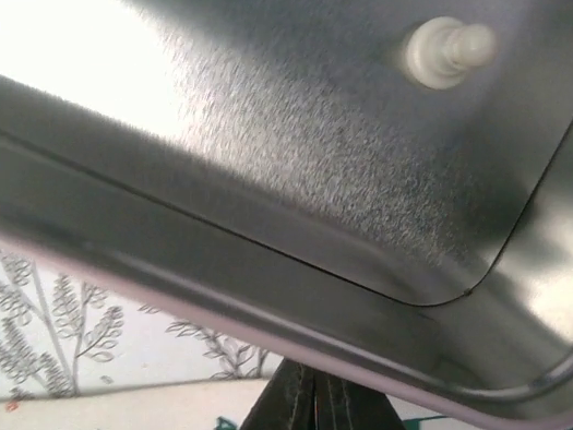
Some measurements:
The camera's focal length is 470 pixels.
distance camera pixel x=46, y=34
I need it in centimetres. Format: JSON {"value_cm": 10.7}
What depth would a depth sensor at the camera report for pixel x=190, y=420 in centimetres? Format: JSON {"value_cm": 13.2}
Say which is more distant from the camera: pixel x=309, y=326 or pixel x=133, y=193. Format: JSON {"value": "pixel x=133, y=193"}
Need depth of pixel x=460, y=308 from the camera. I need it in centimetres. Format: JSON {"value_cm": 12.6}
